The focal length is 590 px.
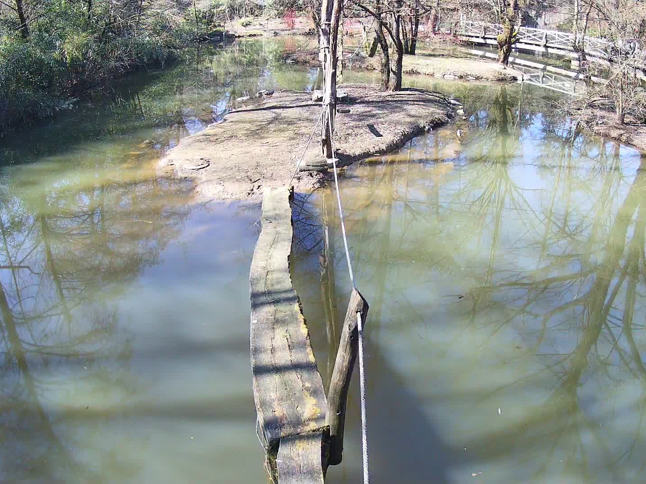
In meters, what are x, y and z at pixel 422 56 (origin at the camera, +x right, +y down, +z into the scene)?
(3.92, -7.27, 22.89)

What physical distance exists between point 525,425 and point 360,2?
11.6 metres

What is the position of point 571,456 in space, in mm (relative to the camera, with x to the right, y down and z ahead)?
(1819, 1569, 4213)

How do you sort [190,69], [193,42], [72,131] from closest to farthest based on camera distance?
[72,131] → [190,69] → [193,42]

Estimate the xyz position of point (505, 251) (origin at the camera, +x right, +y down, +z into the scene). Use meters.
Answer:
(2.31, 0.12, 7.32)

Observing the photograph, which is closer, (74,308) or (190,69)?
(74,308)

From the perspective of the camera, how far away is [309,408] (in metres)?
3.74

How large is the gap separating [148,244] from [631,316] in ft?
18.7

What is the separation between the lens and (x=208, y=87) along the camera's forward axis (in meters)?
18.5

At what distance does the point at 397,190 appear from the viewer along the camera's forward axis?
938cm

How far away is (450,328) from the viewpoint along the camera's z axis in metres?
5.76

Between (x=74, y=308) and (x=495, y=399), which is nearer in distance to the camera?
(x=495, y=399)

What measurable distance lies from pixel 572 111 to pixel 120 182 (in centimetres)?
1013

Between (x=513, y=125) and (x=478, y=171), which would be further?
(x=513, y=125)

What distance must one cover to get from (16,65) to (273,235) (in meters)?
9.34

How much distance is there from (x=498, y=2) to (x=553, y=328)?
18.1m

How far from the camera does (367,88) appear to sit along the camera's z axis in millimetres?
16784

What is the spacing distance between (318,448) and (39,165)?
9080mm

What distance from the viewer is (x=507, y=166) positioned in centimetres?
1065

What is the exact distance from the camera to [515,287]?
21.4ft

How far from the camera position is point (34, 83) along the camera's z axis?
13658 mm

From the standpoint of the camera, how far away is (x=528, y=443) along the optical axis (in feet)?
14.2

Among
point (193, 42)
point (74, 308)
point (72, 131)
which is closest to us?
point (74, 308)
